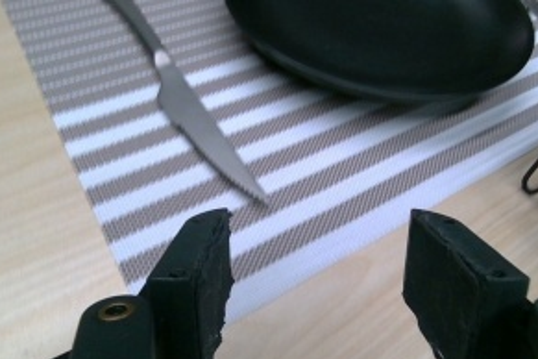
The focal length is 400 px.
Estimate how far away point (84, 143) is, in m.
0.21
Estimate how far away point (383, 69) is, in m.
0.26
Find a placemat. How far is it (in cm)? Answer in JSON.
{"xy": [355, 161], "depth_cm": 22.4}
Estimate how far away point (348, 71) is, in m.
0.25
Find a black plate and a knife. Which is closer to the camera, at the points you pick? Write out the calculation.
Black plate: pixel (385, 50), depth ≈ 26.9 cm
Knife: pixel (187, 113), depth ≈ 22.7 cm
Comparison: 22.7 < 26.9
Closer to the camera: knife
